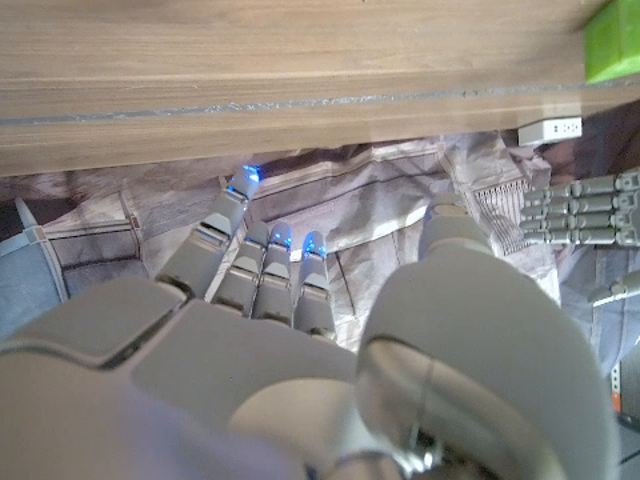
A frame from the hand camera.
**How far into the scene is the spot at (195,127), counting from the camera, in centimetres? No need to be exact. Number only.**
42

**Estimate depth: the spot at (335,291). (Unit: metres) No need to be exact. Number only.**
0.67

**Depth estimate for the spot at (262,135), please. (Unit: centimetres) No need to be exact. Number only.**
52

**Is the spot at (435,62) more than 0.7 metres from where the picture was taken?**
No

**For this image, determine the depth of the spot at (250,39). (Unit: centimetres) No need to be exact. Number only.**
25

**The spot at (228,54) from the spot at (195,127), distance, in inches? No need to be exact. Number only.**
8

